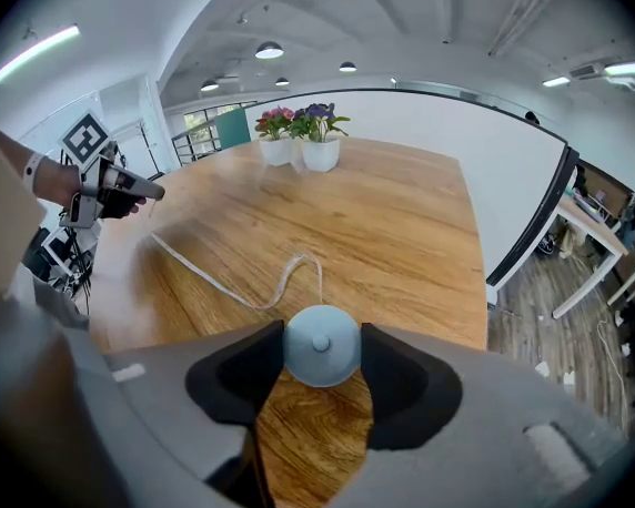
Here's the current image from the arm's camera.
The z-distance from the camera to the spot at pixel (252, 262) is 18 cm.
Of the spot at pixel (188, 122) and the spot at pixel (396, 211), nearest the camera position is the spot at pixel (396, 211).
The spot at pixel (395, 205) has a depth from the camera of 24 cm.
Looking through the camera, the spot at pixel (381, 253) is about 17 cm away.
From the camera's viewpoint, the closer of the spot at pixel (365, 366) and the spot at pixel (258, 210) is the spot at pixel (365, 366).
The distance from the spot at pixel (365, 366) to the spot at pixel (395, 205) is 23 cm.
